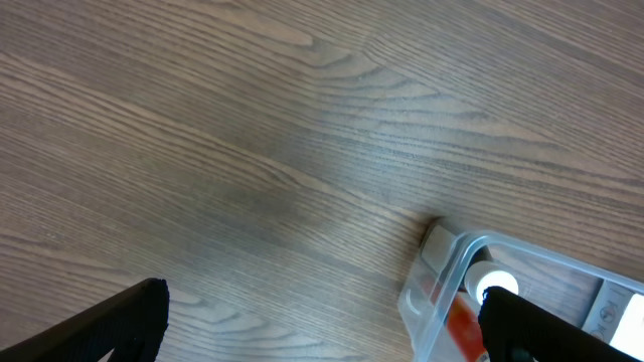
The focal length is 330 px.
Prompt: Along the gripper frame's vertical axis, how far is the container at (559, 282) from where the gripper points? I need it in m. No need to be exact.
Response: Down by 0.18 metres.

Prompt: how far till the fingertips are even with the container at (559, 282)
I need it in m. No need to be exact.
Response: 0.19 metres.

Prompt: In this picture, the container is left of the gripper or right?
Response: Right.

